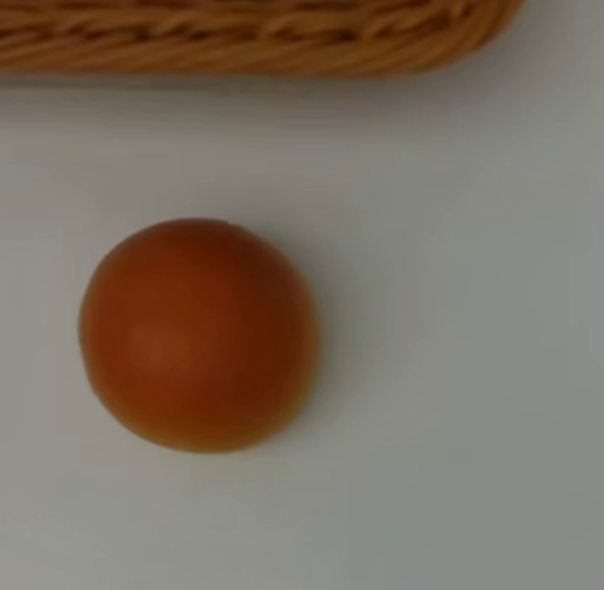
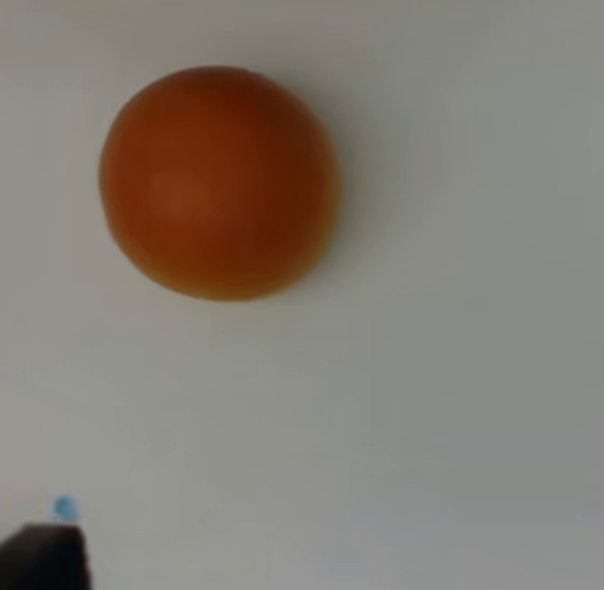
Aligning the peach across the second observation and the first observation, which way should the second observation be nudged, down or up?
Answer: down
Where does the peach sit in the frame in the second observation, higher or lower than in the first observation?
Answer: higher
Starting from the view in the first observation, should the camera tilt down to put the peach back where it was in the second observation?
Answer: yes
